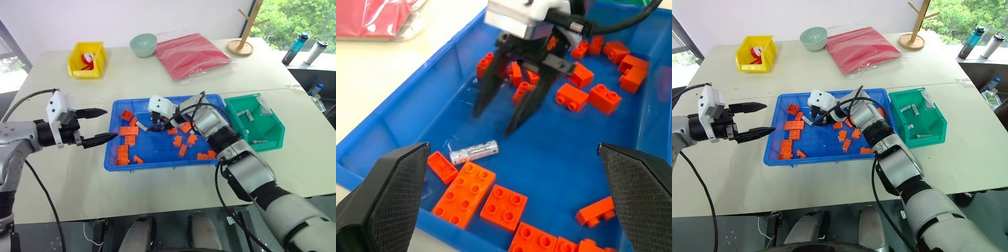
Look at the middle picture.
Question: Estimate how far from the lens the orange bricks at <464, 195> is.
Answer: 0.202 meters

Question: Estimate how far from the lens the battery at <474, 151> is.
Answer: 0.232 meters

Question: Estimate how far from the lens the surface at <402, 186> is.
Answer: 0.071 meters

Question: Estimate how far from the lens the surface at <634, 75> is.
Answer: 0.297 meters

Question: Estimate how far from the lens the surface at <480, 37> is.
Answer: 0.313 meters

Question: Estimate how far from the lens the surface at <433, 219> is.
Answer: 0.146 meters

